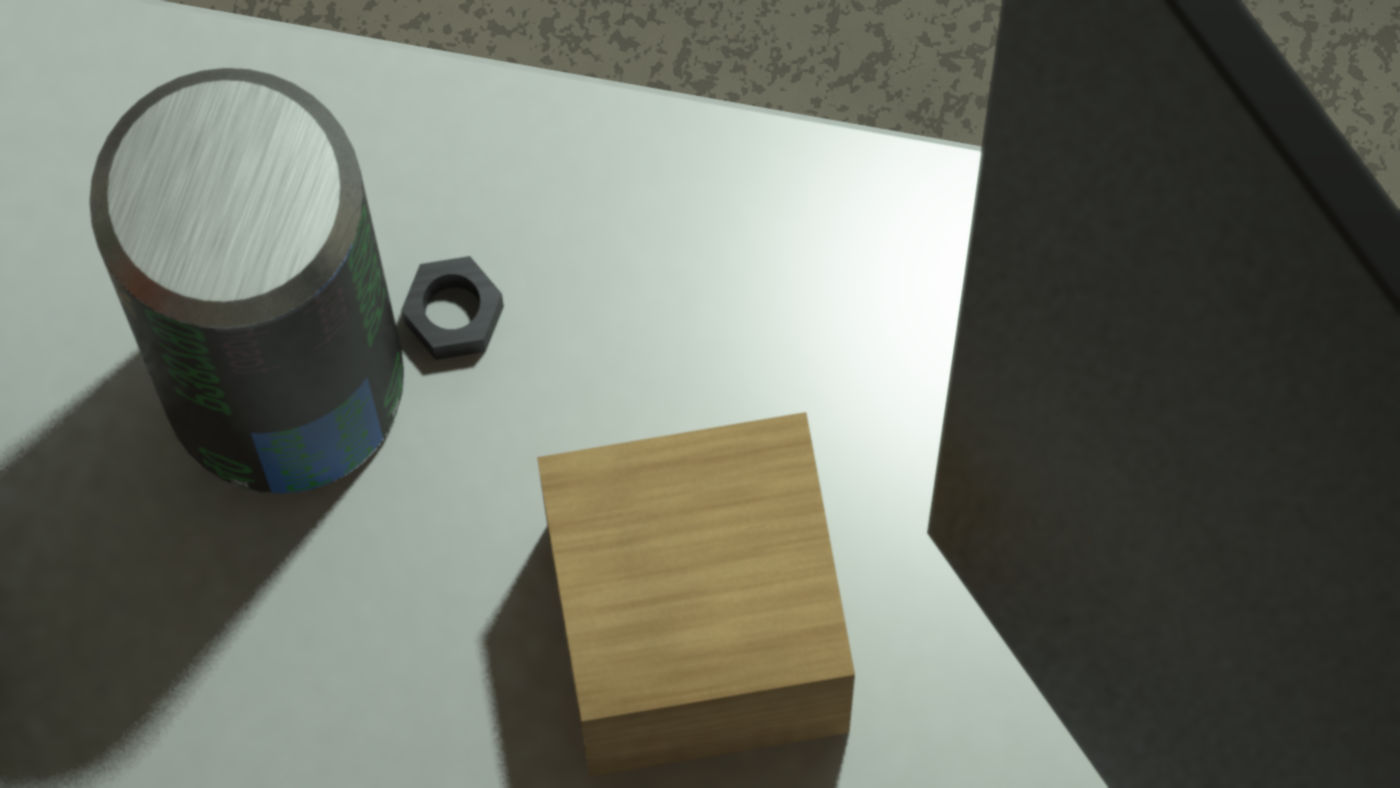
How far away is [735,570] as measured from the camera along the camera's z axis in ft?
3.40

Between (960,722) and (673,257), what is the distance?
121 mm

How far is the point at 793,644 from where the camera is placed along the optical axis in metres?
1.03

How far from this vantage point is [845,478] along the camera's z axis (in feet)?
3.61

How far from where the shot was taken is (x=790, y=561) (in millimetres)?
1036

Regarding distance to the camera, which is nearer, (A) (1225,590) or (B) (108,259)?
(A) (1225,590)

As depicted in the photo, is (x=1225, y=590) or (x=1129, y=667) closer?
(x=1225, y=590)

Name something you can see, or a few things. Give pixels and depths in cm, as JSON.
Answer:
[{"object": "nut", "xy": [439, 281], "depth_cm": 110.5}]

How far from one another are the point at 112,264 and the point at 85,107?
0.15 metres

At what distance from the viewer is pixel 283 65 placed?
1.13 m

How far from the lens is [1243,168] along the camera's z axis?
63.6 centimetres

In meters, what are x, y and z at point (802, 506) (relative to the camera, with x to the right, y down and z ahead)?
(0.021, 0.023, 1.039)

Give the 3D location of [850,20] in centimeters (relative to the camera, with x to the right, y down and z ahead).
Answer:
(5.3, -13.1, 177.8)

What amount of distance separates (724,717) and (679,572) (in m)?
0.03

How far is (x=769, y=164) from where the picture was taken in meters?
1.12

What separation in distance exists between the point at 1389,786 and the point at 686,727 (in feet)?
1.02

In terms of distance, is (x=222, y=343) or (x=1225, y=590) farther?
(x=222, y=343)

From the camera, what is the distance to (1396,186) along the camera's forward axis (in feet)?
5.77
